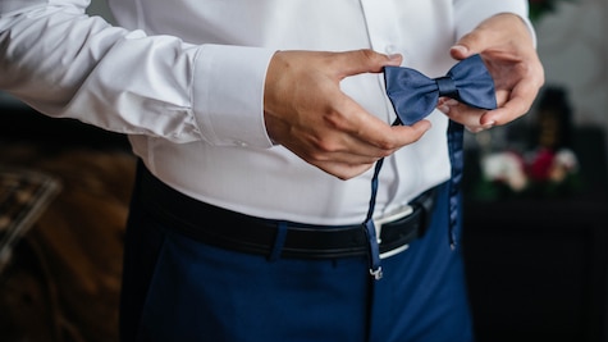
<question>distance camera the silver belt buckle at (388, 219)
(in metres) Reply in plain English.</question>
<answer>Looking through the camera, the silver belt buckle at (388, 219) is about 1.130 metres away.</answer>
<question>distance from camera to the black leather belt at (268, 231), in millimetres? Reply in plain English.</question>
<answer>From where the picture was taken, the black leather belt at (268, 231) is about 1071 millimetres away.</answer>
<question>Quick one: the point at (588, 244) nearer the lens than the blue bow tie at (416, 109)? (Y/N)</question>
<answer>N</answer>
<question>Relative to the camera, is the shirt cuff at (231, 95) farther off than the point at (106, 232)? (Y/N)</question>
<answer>N</answer>
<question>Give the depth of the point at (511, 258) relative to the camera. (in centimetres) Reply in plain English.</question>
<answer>The point at (511, 258) has a depth from the camera of 174.6 centimetres.</answer>
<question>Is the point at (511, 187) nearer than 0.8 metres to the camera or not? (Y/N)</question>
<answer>N</answer>
